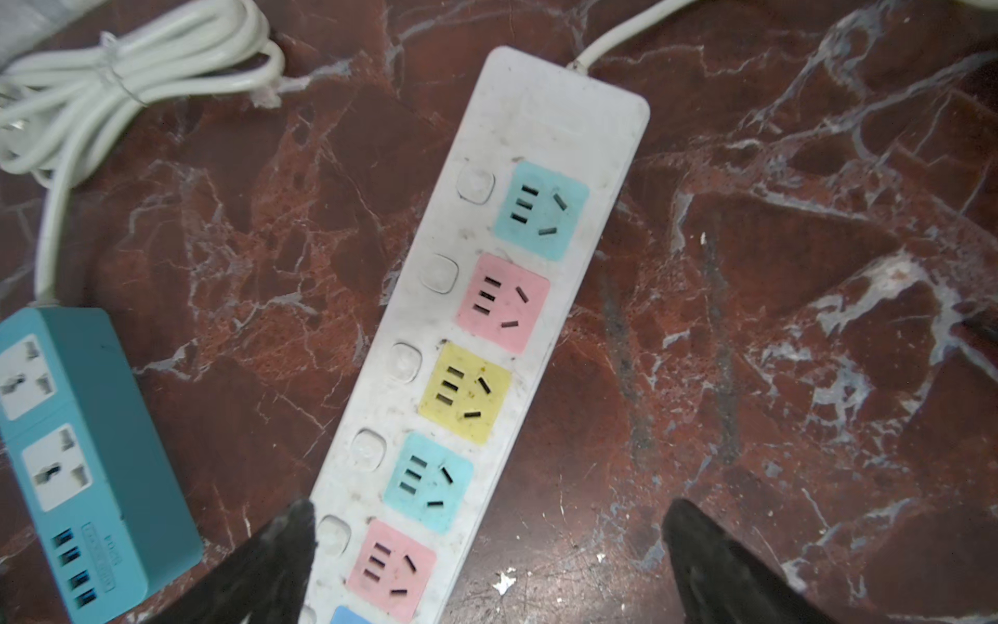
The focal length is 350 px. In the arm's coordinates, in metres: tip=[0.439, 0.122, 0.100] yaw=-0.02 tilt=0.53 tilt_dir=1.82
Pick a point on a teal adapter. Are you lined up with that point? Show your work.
Teal adapter: pixel (116, 529)
Spot straight below the gripper: (503, 441)
Offset right in the image ≈ -0.198 m
Offset up in the image ≈ -0.049 m
Image right, in the arm's axes = (cos(yaw), sin(yaw)) = (cos(-0.02), sin(-0.02)) = (1.000, -0.020)
Image up, in the arm's axes = (-sin(yaw), cos(yaw)) = (0.020, 1.000)
Move = offset right × image right + offset up × image up = -0.198 × (1.000, -0.020) + (-0.049) × (0.020, 1.000) = (-0.199, -0.045) m
Target = tip + move = (0.439, 0.122) + (-0.199, -0.045) = (0.240, 0.077) m
Distance to move = √((-0.199)² + (-0.045)²) = 0.204 m
Lined up (within 0.02 m)? 0.204 ≥ 0.02, so no
